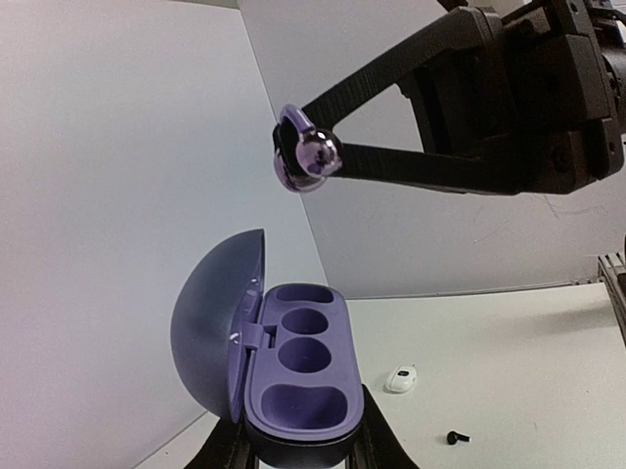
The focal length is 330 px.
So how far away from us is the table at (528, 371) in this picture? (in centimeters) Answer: Close to 39.7cm.
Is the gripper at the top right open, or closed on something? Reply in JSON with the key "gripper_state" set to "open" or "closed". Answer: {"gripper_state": "closed"}
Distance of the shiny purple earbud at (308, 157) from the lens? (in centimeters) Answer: Around 8.7cm.
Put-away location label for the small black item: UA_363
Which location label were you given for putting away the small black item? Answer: The location label is UA_363.
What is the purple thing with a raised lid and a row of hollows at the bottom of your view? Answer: It looks like an open charging case for earbuds.
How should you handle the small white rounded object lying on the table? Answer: Grip it gently by its sides, since its smooth rounded shape could slip out.
